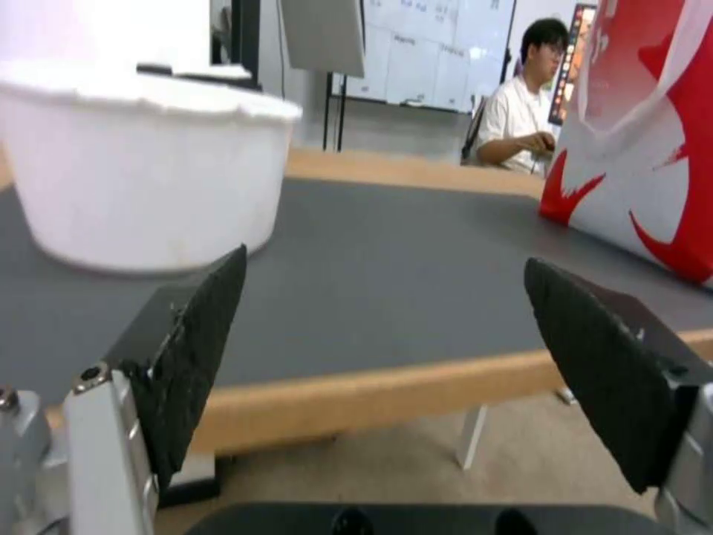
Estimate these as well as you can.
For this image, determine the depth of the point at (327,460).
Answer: Depth: 1185 millimeters.
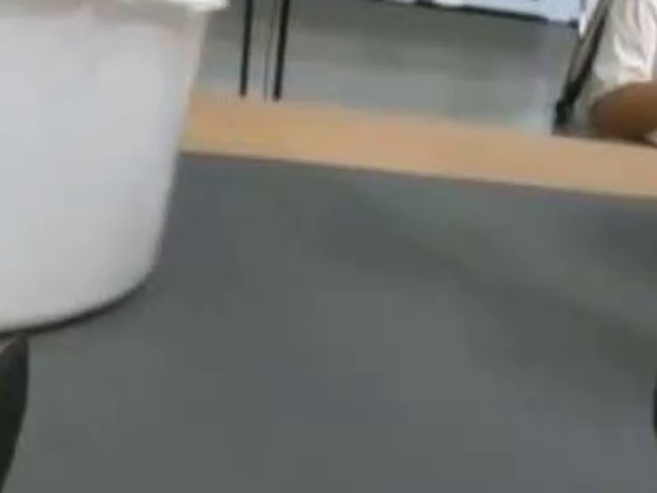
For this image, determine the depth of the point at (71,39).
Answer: Depth: 267 millimeters.
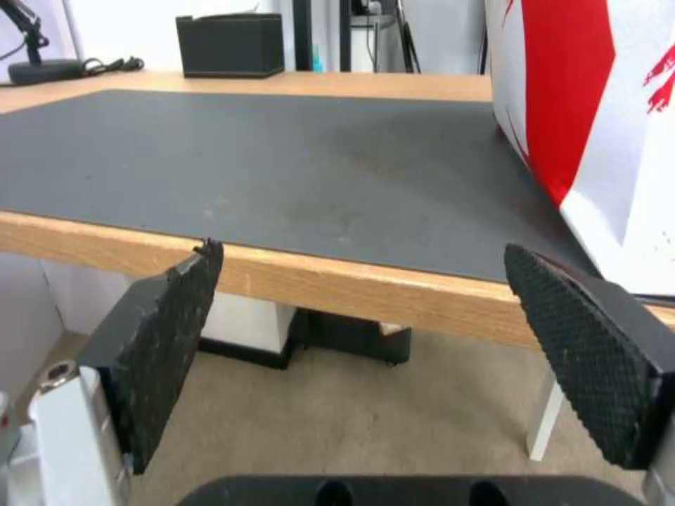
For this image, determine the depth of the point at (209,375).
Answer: Depth: 1218 millimeters.
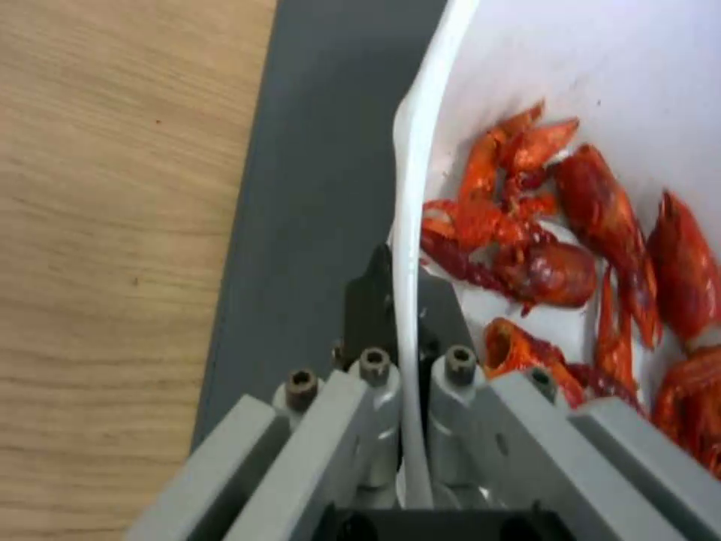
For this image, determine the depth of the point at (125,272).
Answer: Depth: 170 millimeters.
